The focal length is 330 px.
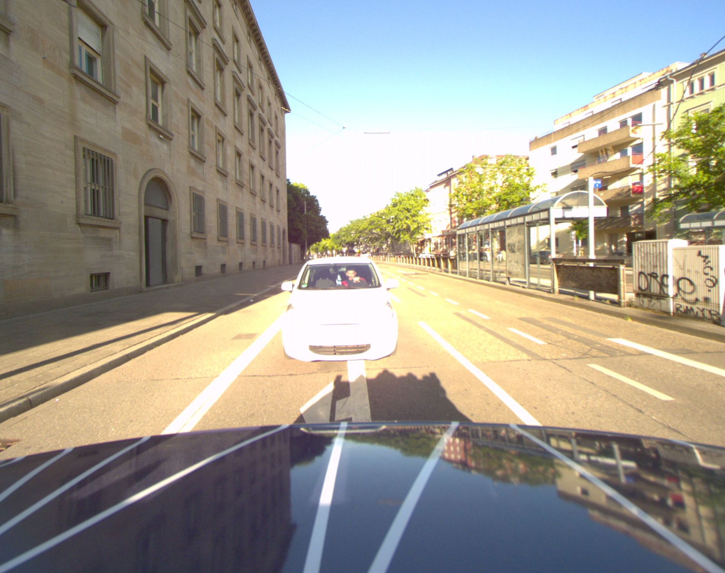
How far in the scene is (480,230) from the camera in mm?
14984

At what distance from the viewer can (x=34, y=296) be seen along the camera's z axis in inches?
292

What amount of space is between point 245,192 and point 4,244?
58.3 feet

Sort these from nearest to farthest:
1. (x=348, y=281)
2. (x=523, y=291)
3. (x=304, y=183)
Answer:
1. (x=348, y=281)
2. (x=523, y=291)
3. (x=304, y=183)

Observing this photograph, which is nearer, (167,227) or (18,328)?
(18,328)

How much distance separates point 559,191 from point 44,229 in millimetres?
45916

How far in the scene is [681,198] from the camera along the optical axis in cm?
2393

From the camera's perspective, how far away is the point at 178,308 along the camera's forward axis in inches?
375

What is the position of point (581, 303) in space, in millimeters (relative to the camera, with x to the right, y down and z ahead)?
(5644, 397, 8977)

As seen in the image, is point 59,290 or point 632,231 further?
point 632,231

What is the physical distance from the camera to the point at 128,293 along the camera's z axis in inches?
423

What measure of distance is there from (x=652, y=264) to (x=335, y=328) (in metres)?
6.73

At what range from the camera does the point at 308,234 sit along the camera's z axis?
5241cm

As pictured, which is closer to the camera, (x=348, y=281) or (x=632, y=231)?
(x=348, y=281)

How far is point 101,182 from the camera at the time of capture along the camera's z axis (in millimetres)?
9374

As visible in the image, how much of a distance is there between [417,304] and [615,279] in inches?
191

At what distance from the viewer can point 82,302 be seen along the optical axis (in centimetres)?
885

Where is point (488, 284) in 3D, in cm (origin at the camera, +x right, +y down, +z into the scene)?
(517, -13, 1401)

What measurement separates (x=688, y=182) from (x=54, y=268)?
32.3 meters

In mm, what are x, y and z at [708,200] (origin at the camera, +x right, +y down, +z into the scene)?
(22562, -5758, 22521)

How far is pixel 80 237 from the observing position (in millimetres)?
8715

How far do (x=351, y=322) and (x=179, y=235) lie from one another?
41.7ft

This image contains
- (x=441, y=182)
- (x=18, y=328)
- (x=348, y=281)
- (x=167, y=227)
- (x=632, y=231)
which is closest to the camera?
(x=348, y=281)
